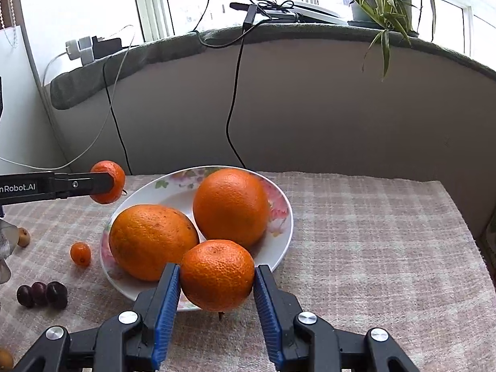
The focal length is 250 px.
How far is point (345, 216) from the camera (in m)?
0.23
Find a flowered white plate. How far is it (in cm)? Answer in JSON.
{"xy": [175, 189], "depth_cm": 28.2}
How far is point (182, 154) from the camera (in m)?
0.47
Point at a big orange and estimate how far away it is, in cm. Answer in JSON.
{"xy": [148, 236], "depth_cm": 16.6}
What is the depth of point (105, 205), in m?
0.32
